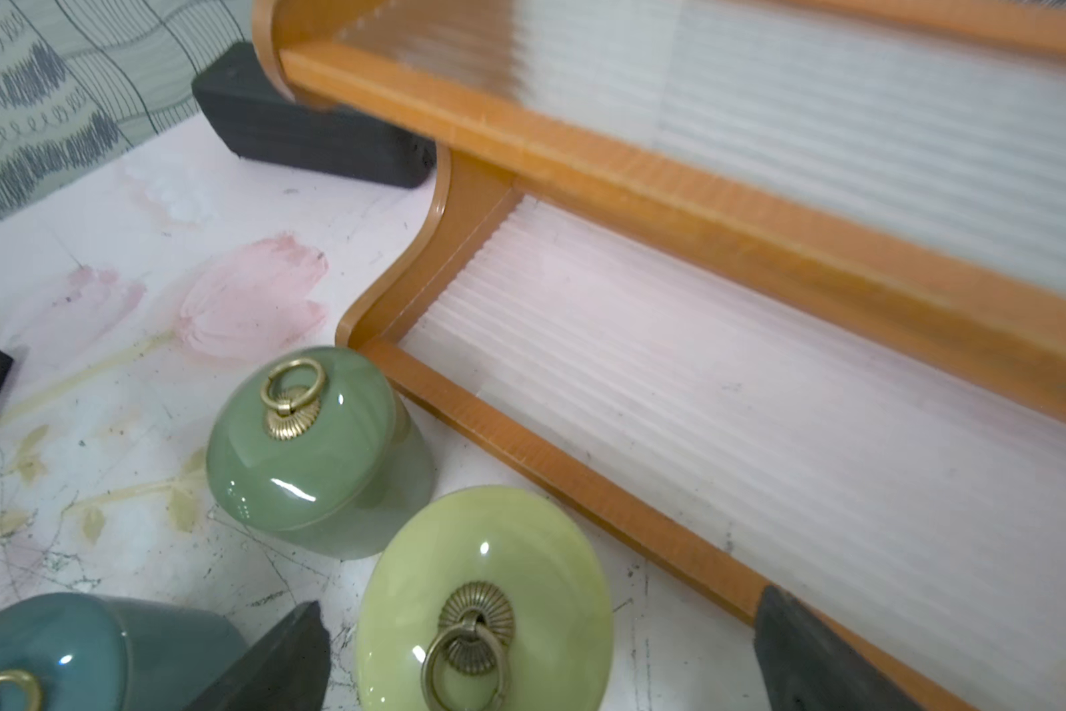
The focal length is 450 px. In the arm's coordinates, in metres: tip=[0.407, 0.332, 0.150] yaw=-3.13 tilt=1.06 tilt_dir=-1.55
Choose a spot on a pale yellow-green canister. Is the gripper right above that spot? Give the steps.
Pale yellow-green canister: pixel (488, 614)
Where the gripper would land: (543, 640)
Gap right in the picture ≈ -0.015 m
Gap up in the picture ≈ 0.005 m
Picture right, in the arm's axes = (cos(yaw), sin(yaw)) = (cos(-3.13), sin(-3.13)) = (-1.000, -0.012)
Picture up, in the arm's axes = (-sin(yaw), cos(yaw)) = (0.012, -1.000)
Move = gap right × picture right + gap up × picture up = -0.015 × (-1.000, -0.012) + 0.005 × (0.012, -1.000) = (0.015, -0.005) m
Target = tip + move = (0.407, 0.332) + (0.015, -0.005) = (0.422, 0.327) m
Length of the move = √(0.015² + (-0.005)²) = 0.016 m
Lined up (within 0.02 m)? 0.016 < 0.02, so yes
